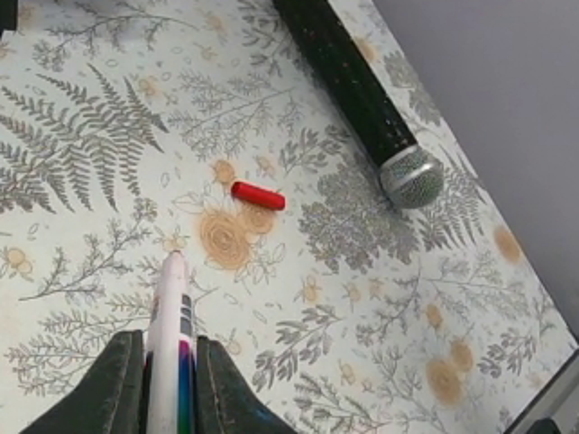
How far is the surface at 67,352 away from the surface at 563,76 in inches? About 23.0 inches.
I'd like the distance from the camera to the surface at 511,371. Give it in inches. About 25.4 inches.
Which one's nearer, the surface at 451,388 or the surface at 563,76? The surface at 451,388.
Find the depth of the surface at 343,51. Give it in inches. About 24.8 inches.
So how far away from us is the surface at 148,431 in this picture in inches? About 4.3 inches.
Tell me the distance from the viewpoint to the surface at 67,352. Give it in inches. About 14.3 inches.
